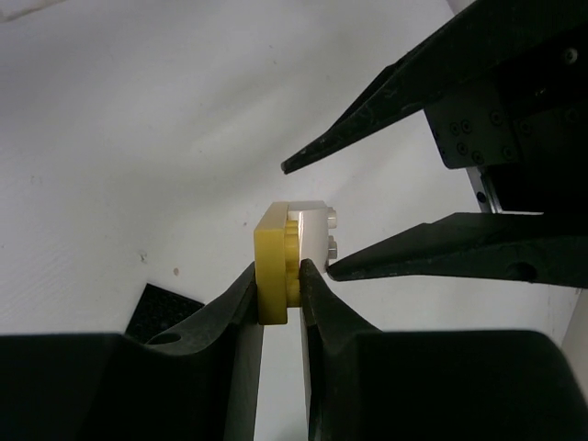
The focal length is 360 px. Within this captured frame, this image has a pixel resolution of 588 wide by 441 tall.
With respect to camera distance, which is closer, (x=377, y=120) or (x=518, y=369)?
(x=518, y=369)

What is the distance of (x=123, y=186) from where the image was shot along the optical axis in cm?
27.2

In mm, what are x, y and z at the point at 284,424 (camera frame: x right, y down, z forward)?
(-2, 38, 69)

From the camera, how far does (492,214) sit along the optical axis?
0.502 ft

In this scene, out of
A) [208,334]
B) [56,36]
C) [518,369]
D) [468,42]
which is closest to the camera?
[518,369]

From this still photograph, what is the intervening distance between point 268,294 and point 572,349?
65.5cm

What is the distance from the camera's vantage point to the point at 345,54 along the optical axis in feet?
1.312

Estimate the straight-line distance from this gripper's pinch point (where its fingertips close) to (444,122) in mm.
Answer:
105

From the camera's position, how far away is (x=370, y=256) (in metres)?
0.164

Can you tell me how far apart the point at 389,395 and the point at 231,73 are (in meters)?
0.340

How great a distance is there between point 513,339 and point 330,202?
331mm

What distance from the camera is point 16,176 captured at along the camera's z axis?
0.786ft

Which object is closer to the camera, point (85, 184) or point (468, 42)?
point (468, 42)

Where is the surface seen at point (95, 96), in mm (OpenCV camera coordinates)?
(-150, -95, 270)

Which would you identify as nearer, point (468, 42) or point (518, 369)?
point (518, 369)

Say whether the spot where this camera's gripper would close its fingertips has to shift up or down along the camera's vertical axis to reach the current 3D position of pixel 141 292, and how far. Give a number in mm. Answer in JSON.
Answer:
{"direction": "down", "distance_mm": 32}

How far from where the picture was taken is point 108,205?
0.265 metres

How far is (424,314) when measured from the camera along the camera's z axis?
0.410 metres

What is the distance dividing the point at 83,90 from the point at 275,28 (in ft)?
0.624

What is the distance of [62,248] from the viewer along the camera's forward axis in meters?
0.248

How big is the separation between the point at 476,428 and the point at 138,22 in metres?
0.349

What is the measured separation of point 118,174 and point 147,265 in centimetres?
7.2

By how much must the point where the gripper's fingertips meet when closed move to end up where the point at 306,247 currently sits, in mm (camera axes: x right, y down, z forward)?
(10, -8, 16)

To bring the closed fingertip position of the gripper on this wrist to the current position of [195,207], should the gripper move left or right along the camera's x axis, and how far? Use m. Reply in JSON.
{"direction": "left", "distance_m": 0.077}

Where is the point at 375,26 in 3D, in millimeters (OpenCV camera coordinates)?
(95, -235, 429)

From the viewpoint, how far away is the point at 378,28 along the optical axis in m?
0.432

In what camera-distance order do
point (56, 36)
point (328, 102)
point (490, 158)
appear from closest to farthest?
point (490, 158)
point (56, 36)
point (328, 102)
